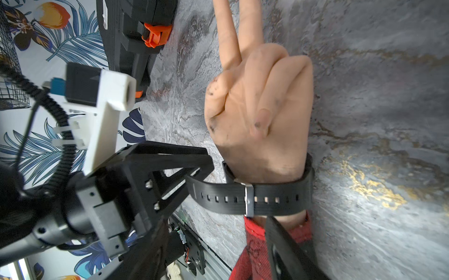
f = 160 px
### Determine the axial distance between the fingertips and the black tool case near (122, 15). Measure in cm.
24.3

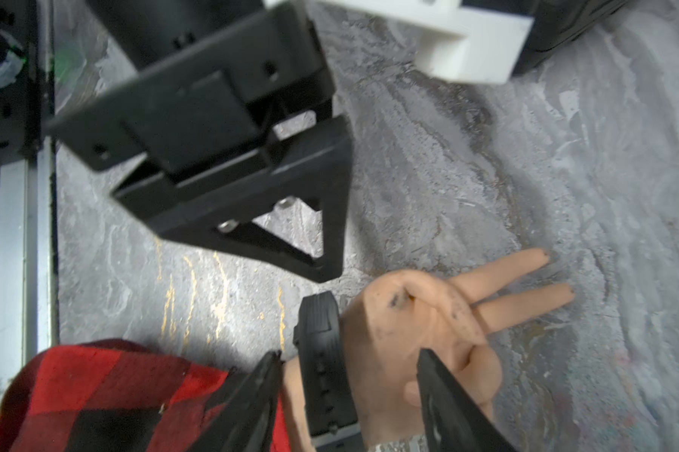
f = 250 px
### Determine the axial distance between the fingertips and the red-and-black checked fabric sleeve near (99, 396). Measure in cm.
1.7

